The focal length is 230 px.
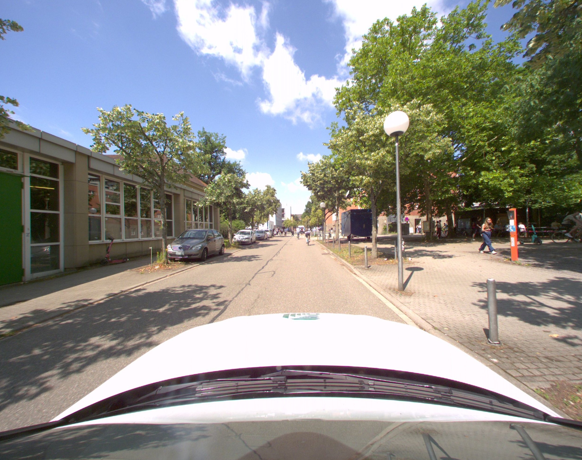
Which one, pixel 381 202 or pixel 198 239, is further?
pixel 381 202

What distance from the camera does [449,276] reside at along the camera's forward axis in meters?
5.99

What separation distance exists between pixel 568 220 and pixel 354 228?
12958 mm

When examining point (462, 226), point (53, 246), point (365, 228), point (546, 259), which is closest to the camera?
point (546, 259)

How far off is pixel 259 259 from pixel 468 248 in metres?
10.8

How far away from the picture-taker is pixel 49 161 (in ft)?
28.2

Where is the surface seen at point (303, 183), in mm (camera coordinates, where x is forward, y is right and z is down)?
(18510, 1033, -3731)

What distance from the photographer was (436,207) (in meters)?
28.6

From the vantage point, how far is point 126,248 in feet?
39.4

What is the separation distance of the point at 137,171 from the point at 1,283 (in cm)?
518

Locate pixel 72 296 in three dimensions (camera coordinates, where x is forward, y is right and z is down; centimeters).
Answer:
(576, -534, 159)

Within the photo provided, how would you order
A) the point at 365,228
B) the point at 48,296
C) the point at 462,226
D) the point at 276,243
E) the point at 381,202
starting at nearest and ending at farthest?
the point at 48,296 → the point at 381,202 → the point at 365,228 → the point at 276,243 → the point at 462,226

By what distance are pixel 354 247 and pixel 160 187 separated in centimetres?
1115

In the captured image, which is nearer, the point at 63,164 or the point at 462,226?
the point at 63,164

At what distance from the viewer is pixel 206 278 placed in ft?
23.7

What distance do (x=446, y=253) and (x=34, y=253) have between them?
52.3 feet

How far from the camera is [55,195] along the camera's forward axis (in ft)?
29.8

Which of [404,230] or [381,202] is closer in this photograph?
[381,202]

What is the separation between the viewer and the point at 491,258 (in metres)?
8.09

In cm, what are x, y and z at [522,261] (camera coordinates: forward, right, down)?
(727, 766, 102)

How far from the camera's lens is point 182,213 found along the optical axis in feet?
55.6

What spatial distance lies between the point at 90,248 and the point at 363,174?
40.0ft

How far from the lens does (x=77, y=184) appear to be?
9081mm
